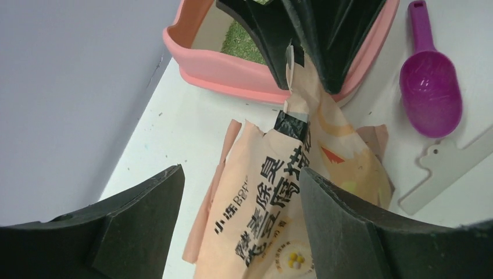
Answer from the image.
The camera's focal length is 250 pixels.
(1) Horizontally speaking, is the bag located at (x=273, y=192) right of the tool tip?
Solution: yep
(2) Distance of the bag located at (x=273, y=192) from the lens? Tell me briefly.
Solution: Measured from the camera, the bag located at (x=273, y=192) is 215 millimetres away.
